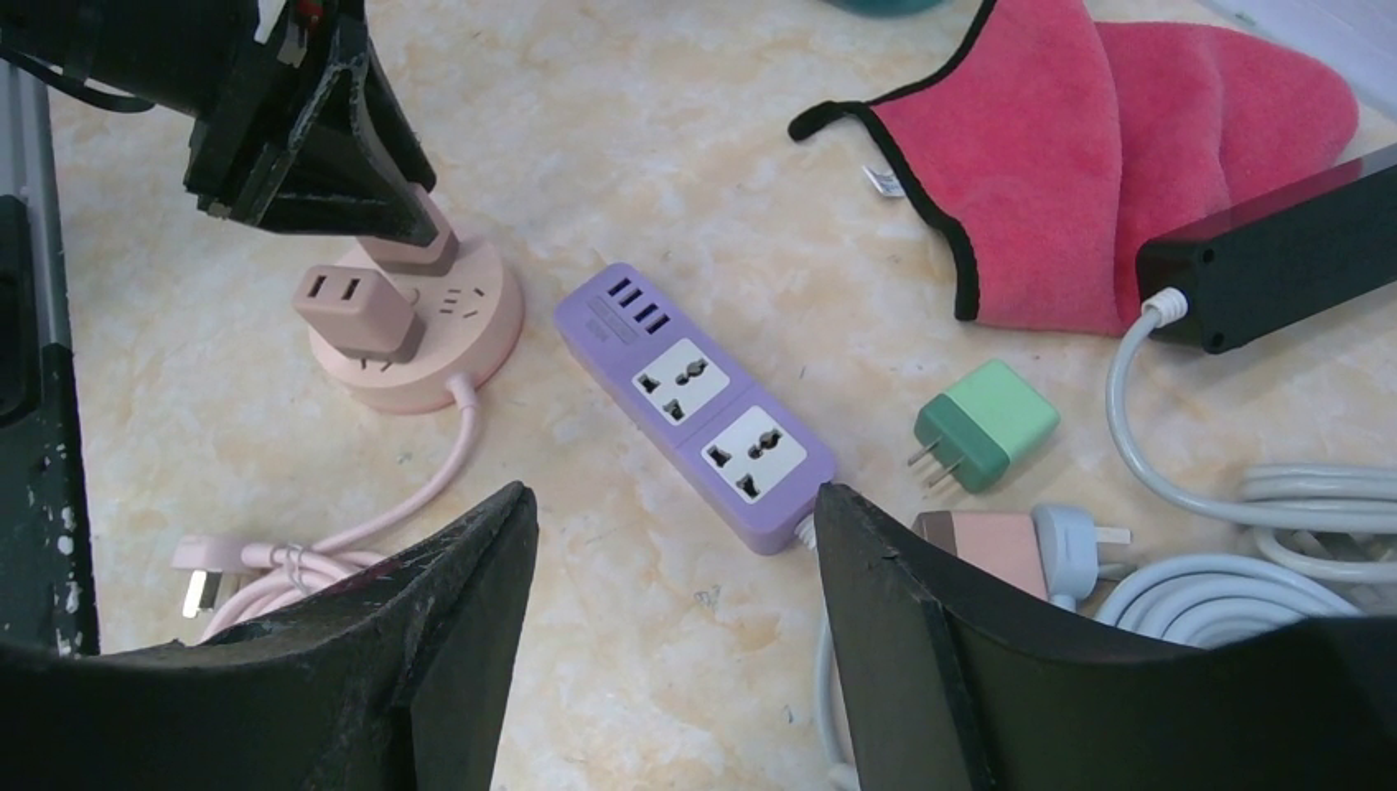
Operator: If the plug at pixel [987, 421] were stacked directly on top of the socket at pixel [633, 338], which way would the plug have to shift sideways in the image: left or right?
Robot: left
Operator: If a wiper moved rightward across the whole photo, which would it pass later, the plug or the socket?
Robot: the plug
